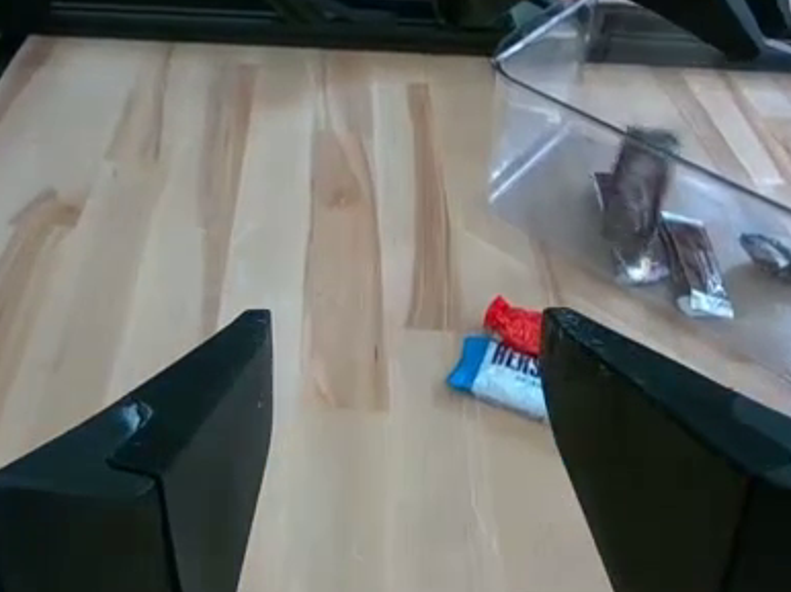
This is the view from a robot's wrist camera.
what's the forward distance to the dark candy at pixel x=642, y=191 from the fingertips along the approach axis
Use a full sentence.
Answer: Looking down the gripper's axis, the fingertips are behind the dark candy at pixel x=642, y=191 by 24.2 cm.
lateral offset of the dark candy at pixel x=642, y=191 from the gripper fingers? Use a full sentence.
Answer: Compared with the fingertips, the dark candy at pixel x=642, y=191 sits off to the side by 13.7 cm to the right.
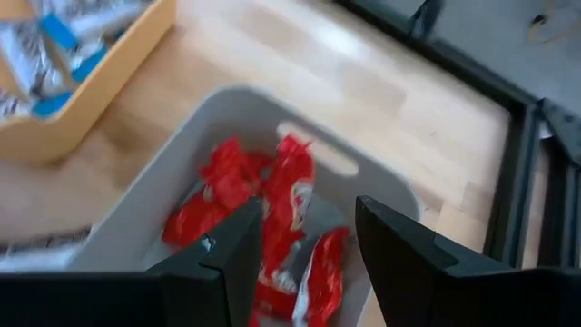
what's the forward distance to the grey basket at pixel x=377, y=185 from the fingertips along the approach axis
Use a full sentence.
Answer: Looking down the gripper's axis, the fingertips are behind the grey basket at pixel x=377, y=185 by 7.0 cm.
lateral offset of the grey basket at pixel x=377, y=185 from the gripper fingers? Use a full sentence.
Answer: Compared with the fingertips, the grey basket at pixel x=377, y=185 sits off to the side by 4.4 cm to the right.
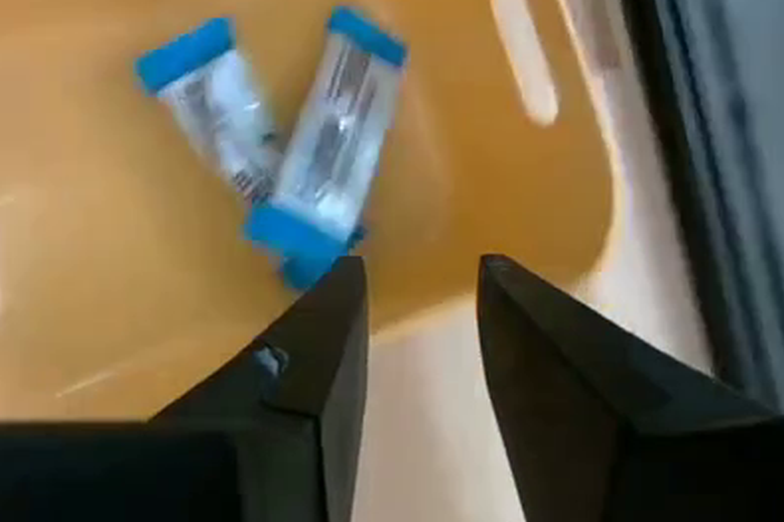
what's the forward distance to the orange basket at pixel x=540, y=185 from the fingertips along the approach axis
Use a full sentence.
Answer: Looking down the gripper's axis, the fingertips are behind the orange basket at pixel x=540, y=185 by 10.0 cm.
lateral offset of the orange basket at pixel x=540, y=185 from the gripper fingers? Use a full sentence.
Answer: Compared with the fingertips, the orange basket at pixel x=540, y=185 sits off to the side by 4.2 cm to the right.
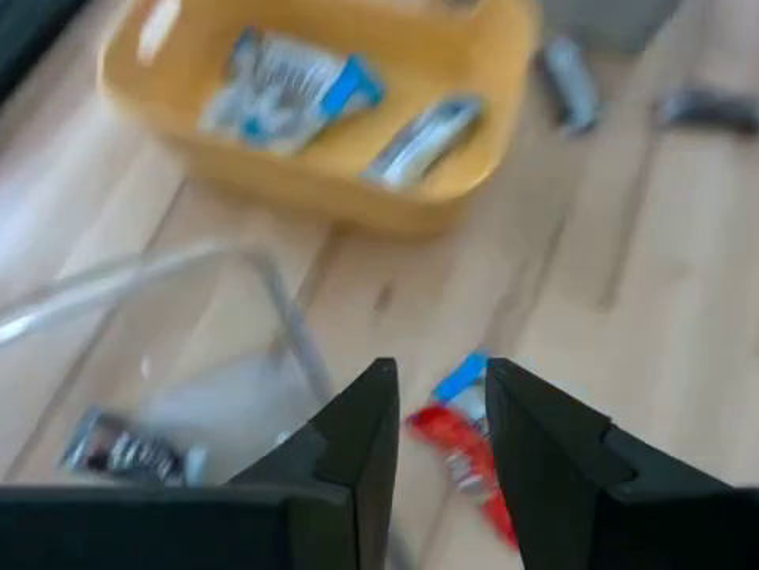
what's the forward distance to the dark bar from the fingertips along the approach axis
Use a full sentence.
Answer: Looking down the gripper's axis, the fingertips are behind the dark bar by 11.1 cm.
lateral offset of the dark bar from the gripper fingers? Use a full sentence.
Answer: Compared with the fingertips, the dark bar sits off to the side by 14.5 cm to the left.
